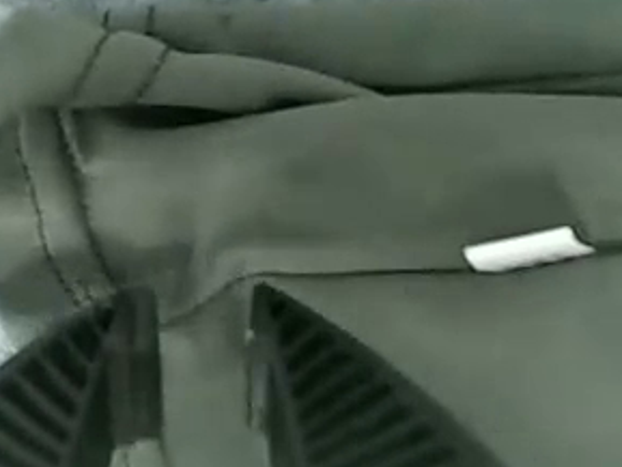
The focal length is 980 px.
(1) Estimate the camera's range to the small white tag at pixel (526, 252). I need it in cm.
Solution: 14.8 cm
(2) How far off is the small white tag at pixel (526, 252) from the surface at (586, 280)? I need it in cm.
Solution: 0.9 cm
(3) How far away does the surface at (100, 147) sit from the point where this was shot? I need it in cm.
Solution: 14.8 cm
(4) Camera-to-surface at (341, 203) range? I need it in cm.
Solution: 14.4 cm
